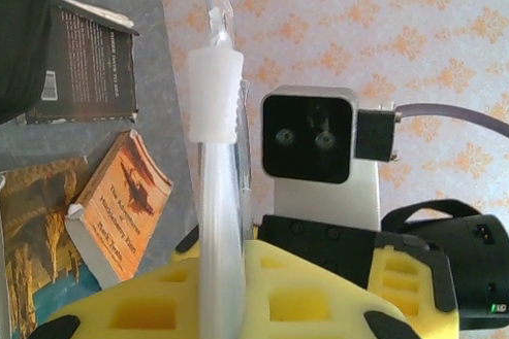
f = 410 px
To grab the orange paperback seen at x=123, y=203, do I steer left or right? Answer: Left.
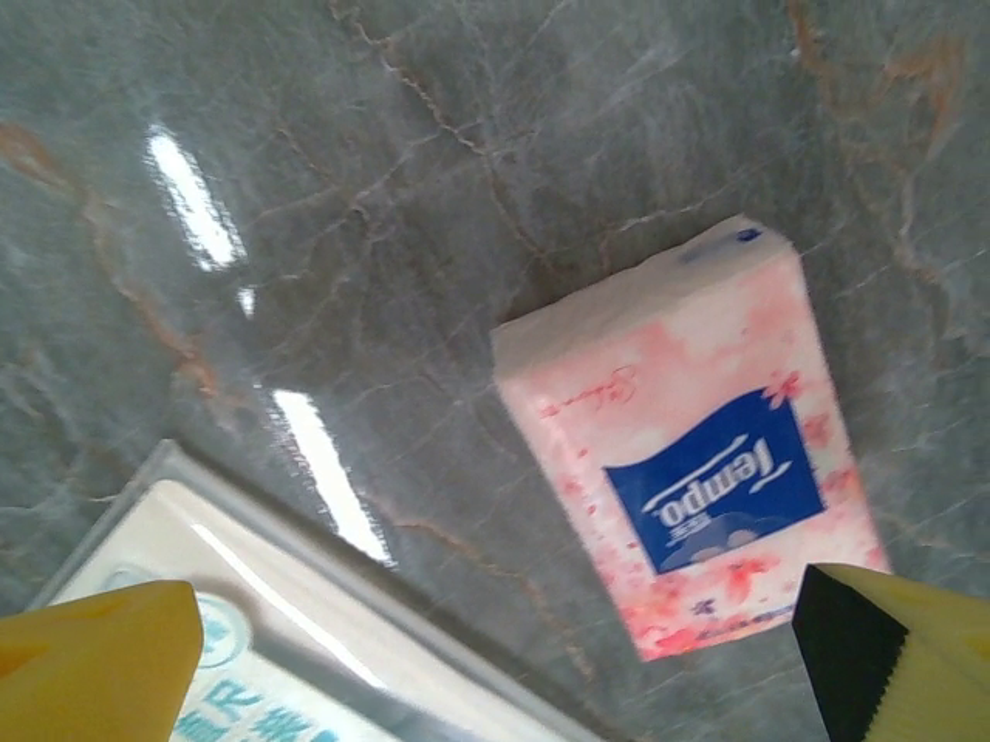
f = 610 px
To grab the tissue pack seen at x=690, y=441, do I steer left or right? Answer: Right.
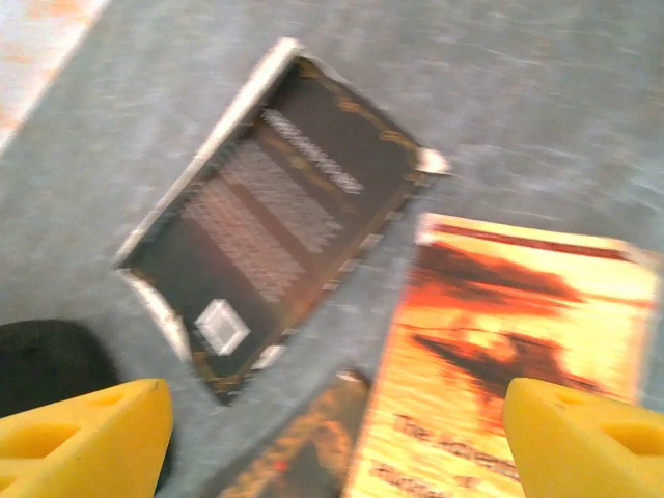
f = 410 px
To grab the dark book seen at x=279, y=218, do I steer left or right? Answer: Left.
